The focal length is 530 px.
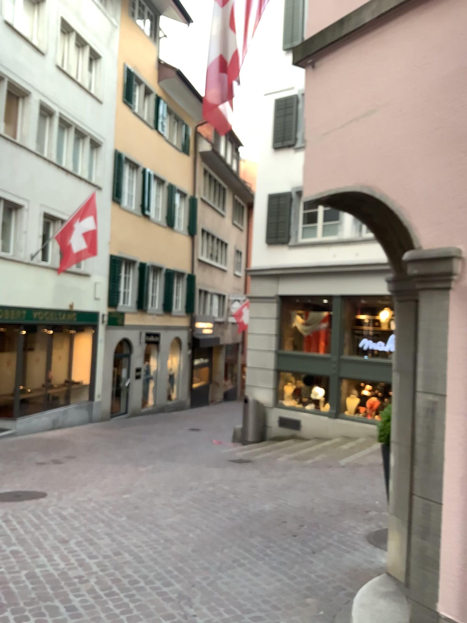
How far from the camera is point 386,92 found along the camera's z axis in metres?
2.93

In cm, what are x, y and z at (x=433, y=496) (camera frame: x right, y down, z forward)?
(95, 90, 253)

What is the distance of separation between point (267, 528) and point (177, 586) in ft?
4.47

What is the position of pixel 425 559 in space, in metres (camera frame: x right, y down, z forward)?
(0.93, 1.22, 2.56)

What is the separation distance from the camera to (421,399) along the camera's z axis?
268 cm

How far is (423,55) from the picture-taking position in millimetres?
2738

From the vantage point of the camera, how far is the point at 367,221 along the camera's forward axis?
352cm

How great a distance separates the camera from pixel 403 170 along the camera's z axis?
9.21 feet

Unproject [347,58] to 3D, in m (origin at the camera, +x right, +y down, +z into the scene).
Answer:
(0.69, -1.53, 3.20)

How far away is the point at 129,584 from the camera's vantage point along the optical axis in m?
3.83

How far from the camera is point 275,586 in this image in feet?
12.8

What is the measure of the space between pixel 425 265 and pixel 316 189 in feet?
3.16

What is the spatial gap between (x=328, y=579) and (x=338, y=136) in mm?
3241

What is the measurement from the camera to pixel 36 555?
14.1ft

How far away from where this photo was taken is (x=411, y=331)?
12.0ft
